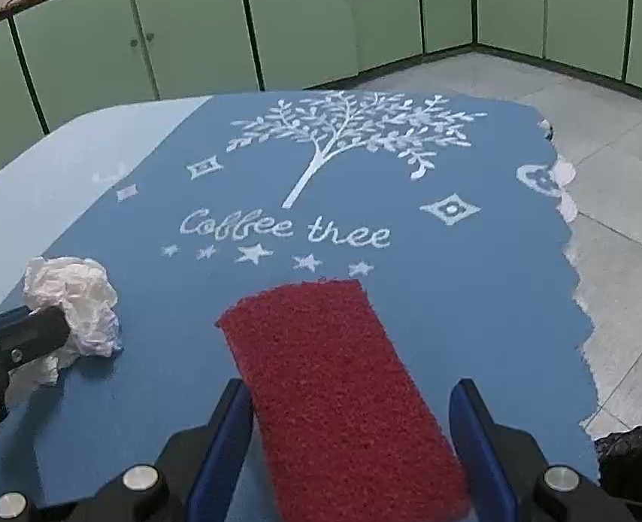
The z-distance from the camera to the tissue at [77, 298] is 18.8 cm.
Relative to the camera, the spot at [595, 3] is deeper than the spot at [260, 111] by 118.1 cm.
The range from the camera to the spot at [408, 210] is 25.2 cm.
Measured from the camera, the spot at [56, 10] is 119.5 cm away.
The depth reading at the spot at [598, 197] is 109.2 cm.
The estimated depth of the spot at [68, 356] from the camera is 18.6 cm.
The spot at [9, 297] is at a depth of 25.2 cm.
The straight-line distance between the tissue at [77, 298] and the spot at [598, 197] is 126.8 cm.
